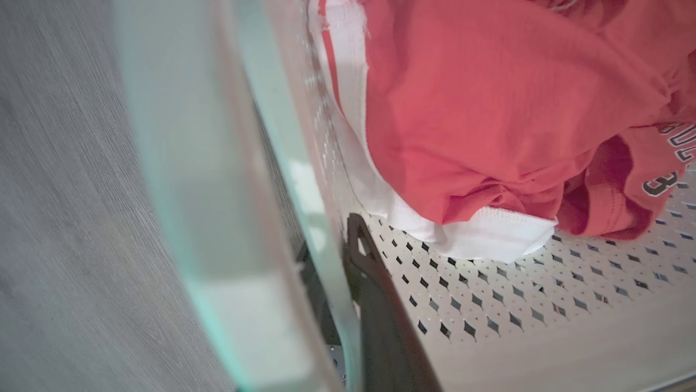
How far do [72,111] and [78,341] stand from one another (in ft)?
1.277

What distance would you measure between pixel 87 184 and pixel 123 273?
0.143 metres

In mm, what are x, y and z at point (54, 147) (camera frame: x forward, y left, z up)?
(335, 389, 53)

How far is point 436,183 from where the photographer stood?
0.154 metres

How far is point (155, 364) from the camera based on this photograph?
0.460 meters

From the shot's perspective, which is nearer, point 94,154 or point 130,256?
point 94,154

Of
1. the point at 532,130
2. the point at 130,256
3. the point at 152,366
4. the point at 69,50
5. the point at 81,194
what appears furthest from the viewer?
the point at 152,366

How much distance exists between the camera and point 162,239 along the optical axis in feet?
1.276

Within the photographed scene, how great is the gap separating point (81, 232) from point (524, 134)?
54.2 cm

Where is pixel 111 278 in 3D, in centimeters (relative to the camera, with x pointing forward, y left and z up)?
(39.9, 36.5, -14.1)

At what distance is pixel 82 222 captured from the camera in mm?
368

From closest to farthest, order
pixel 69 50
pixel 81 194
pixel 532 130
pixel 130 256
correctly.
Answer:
pixel 532 130 → pixel 69 50 → pixel 81 194 → pixel 130 256

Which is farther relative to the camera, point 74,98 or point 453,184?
point 74,98

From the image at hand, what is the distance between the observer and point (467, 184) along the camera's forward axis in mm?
158

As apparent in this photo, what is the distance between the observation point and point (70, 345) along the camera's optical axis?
429 mm

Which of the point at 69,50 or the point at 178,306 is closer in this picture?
the point at 69,50

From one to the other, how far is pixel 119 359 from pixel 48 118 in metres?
0.412

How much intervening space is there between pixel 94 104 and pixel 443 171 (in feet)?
1.399

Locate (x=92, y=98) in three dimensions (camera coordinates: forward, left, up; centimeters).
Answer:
(32.4, 32.2, 11.3)

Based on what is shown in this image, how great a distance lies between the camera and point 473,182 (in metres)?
0.158

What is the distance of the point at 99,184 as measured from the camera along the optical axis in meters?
0.356

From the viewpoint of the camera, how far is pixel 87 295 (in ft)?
1.322
